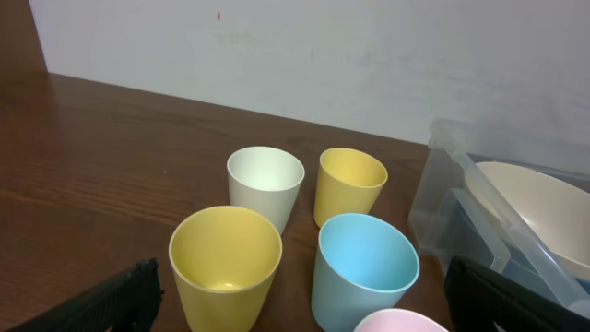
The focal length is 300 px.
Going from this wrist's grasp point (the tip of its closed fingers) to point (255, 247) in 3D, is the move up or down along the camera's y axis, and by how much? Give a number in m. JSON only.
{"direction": "down", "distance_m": 0.032}

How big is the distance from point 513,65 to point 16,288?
73.2 centimetres

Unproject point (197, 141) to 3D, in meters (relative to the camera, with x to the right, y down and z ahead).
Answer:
(-0.161, -0.041, 0.485)

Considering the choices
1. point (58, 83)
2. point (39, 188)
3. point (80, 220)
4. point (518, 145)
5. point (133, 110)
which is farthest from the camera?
point (58, 83)

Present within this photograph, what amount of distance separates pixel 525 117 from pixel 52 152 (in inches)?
31.17

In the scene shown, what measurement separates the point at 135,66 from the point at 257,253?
1.777ft

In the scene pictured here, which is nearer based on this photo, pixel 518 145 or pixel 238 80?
pixel 518 145

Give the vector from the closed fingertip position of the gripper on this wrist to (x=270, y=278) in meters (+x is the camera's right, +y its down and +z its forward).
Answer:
(-0.017, 0.040, 0.104)

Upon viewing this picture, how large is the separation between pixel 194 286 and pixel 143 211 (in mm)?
195

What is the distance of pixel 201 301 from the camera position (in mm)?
185

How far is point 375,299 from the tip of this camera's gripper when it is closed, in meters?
0.129

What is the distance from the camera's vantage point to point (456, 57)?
0.532 metres

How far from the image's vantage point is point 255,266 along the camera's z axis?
9.79 inches

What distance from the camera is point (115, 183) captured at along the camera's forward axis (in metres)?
0.366

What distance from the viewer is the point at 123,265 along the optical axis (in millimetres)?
274

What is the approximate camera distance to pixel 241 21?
1.778 ft

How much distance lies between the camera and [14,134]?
41.7 cm

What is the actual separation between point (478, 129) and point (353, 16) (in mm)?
294

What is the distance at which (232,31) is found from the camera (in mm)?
553

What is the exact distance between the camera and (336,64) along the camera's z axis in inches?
22.06

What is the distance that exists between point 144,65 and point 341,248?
555 millimetres

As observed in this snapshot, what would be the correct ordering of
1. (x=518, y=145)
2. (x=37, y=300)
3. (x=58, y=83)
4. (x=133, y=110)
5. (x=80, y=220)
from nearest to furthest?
1. (x=37, y=300)
2. (x=80, y=220)
3. (x=518, y=145)
4. (x=133, y=110)
5. (x=58, y=83)

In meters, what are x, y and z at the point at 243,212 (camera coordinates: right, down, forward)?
(-0.042, 0.037, 0.239)

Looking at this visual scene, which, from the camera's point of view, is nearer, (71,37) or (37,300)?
(37,300)

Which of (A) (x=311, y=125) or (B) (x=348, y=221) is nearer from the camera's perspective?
(B) (x=348, y=221)

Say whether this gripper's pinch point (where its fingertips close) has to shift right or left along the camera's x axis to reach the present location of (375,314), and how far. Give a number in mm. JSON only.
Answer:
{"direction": "right", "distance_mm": 49}

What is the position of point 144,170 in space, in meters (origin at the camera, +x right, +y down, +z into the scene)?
(-0.204, 0.005, 0.398)
